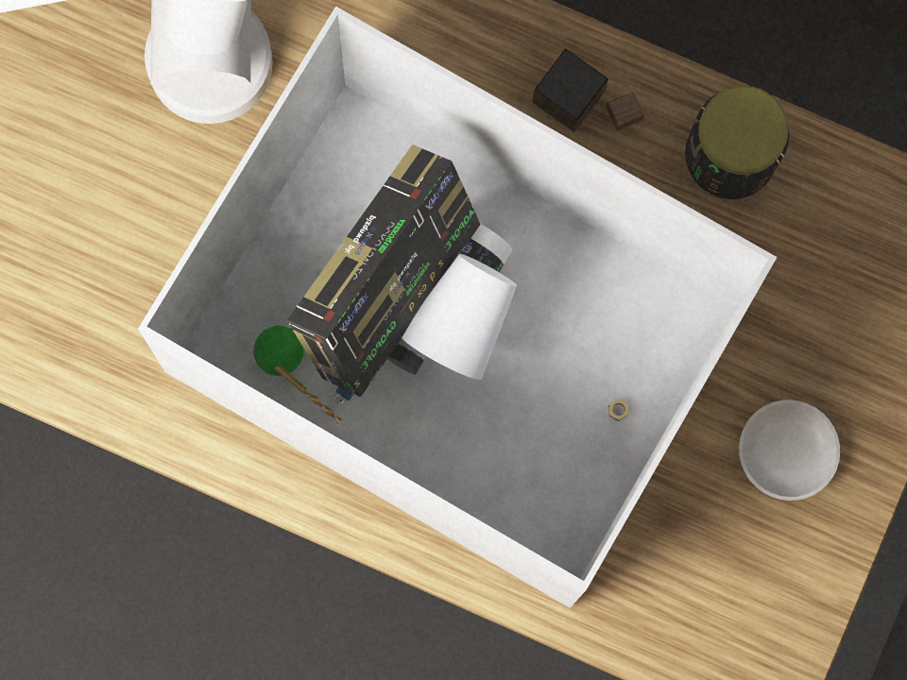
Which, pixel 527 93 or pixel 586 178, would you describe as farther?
pixel 527 93

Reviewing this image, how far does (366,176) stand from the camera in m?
2.279

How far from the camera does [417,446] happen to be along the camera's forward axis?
2241mm

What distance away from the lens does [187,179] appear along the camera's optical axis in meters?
2.279

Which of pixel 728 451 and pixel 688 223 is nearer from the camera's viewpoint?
pixel 688 223

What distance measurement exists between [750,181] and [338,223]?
356mm

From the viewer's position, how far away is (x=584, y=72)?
2.253 metres

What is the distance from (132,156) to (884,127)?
3.647 feet

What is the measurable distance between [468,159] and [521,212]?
0.215ft

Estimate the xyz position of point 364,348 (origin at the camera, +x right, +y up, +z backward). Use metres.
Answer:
(-0.072, -0.006, -2.106)

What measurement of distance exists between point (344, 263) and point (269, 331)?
0.160m

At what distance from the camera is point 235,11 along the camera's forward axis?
2.053 meters

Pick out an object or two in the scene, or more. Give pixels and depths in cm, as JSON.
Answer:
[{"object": "block", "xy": [570, 90], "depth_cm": 225.0}, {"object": "nut", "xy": [621, 403], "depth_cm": 224.2}]

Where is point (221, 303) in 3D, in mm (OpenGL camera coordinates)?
(-199, 31, -2259)

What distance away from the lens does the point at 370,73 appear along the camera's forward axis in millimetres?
2200

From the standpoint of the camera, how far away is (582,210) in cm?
223.9

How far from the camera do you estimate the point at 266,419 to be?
7.047ft
